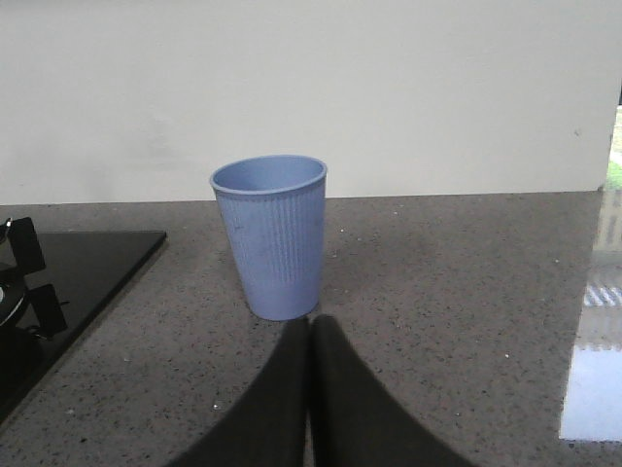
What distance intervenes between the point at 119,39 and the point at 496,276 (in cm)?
45.9

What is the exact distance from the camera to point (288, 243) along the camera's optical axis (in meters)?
0.32

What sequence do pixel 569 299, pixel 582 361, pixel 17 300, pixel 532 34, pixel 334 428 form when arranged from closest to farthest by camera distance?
pixel 334 428
pixel 582 361
pixel 569 299
pixel 17 300
pixel 532 34

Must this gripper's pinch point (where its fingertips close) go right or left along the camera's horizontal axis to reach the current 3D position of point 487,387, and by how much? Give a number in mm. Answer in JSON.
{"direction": "right", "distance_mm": 100}

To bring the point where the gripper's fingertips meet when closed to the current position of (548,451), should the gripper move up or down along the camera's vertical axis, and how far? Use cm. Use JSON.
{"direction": "down", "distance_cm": 8.1}

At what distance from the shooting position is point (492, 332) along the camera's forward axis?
324 mm

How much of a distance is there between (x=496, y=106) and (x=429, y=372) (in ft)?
1.08

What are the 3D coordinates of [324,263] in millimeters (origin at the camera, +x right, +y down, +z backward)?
(9, 36, -431)

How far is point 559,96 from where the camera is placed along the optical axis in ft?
1.62

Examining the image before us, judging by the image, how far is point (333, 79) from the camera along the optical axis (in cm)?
52.6

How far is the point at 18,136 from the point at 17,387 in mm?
397

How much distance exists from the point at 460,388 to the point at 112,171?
489mm

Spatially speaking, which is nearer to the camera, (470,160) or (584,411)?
(584,411)

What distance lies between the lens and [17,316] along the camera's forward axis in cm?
37.1

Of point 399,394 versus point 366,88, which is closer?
point 399,394

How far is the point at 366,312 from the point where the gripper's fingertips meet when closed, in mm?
242

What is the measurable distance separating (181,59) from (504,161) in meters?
0.38

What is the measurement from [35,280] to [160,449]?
0.24 m

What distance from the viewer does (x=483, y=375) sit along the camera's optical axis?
289mm

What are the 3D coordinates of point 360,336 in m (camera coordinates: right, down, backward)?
(0.031, 0.078, -0.329)

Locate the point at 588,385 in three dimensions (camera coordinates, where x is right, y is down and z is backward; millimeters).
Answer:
(157, 93, -276)

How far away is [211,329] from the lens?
351 millimetres

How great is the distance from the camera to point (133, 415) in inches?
10.99

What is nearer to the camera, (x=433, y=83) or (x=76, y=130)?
(x=433, y=83)

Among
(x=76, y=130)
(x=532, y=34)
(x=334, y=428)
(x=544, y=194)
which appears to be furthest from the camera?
(x=76, y=130)

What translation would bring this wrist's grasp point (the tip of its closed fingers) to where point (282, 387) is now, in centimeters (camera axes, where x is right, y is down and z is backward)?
(-0.6, -0.4, 3.6)

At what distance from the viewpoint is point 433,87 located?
0.52m
